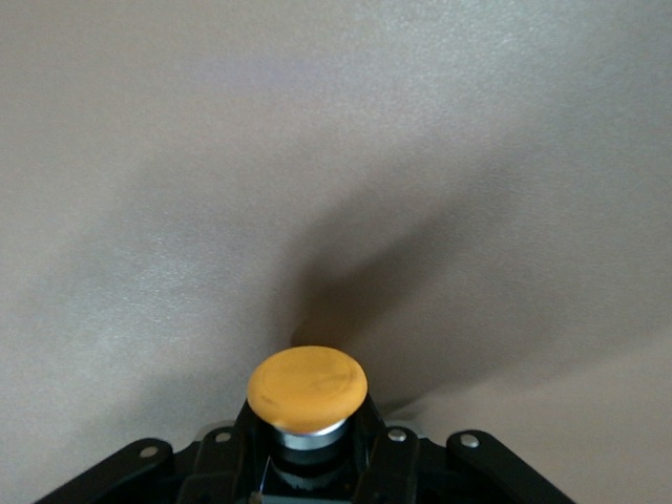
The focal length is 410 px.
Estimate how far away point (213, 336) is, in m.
0.155
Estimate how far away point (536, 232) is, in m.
0.134
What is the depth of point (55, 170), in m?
0.141
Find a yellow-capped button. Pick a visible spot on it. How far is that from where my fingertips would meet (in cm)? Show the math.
Where the fingertips would meet: pixel (311, 401), depth ≈ 16.4 cm
Yellow-capped button: pixel (305, 389), depth ≈ 12.8 cm
Ahead = object depth − fingertip depth = 12.8 − 16.4 = -3.6 cm
Right of the fingertips ≈ 0.0 cm
Down from the fingertips ≈ -1.7 cm
Straight-line distance = √(ahead² + right² + down²) = √((-3.6)² + 0.0² + (-1.7)²) = 4.0 cm
